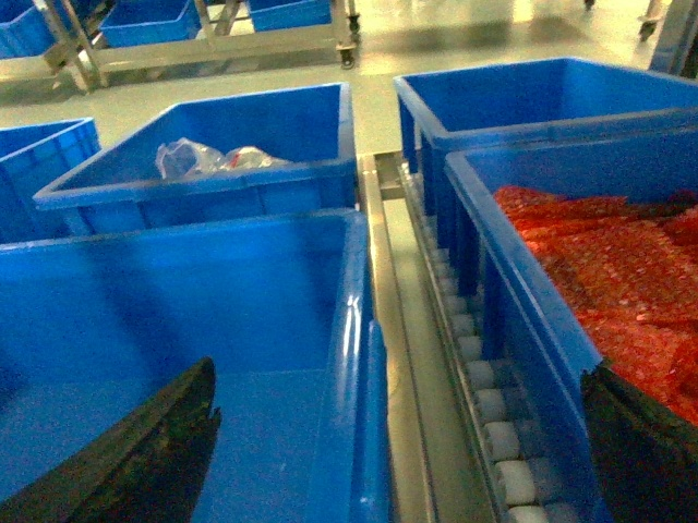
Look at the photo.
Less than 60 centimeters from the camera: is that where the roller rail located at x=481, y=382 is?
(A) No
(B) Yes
B
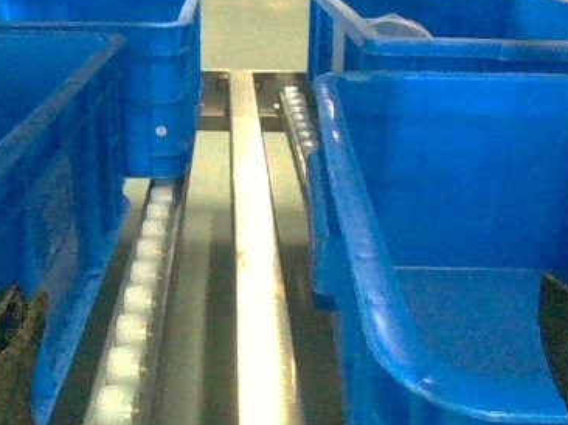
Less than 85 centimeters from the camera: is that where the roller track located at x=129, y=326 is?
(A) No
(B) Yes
B
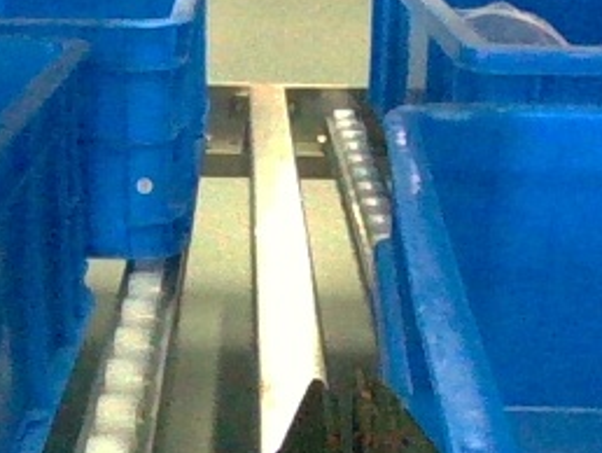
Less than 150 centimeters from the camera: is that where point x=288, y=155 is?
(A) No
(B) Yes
B
